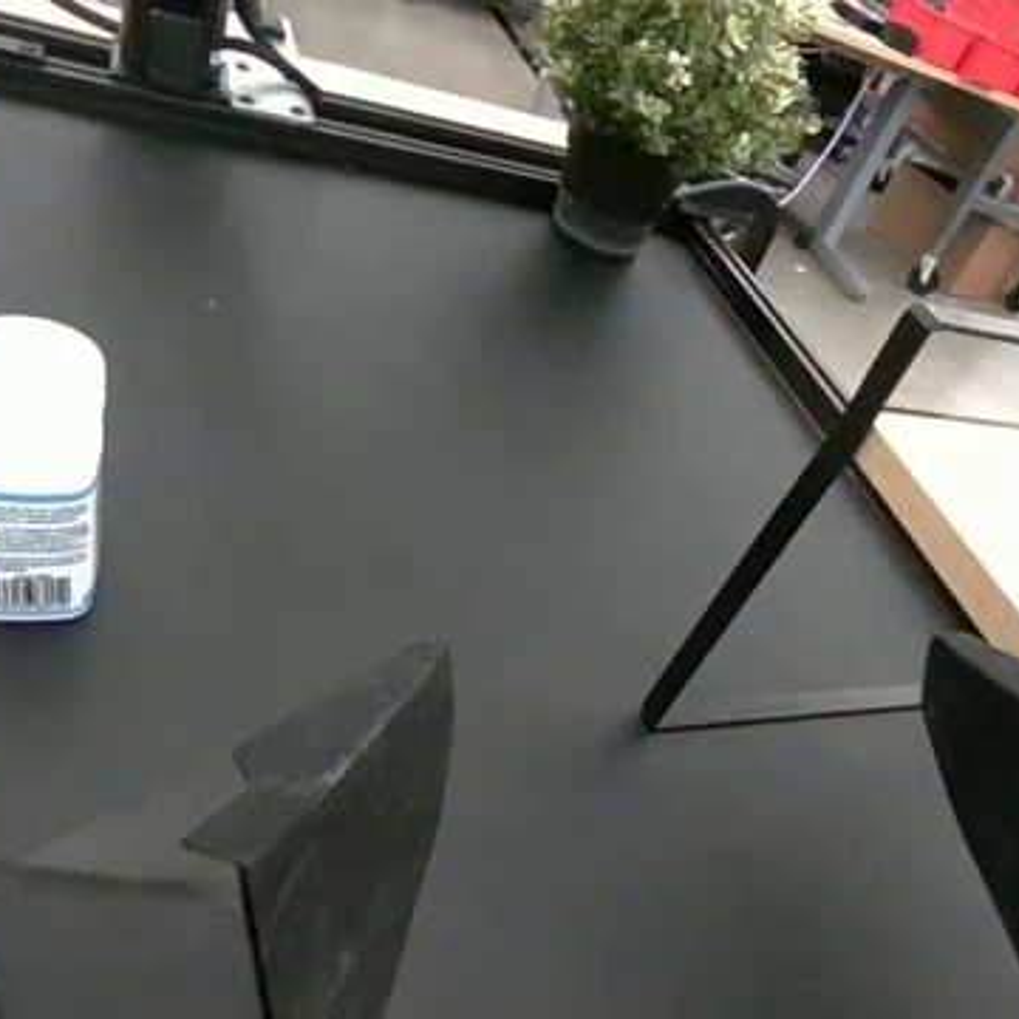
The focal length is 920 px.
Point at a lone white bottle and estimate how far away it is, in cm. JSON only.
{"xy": [18, 468], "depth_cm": 24.3}
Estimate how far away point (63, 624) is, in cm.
28.5
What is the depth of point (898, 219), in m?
3.687
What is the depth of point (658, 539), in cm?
42.7
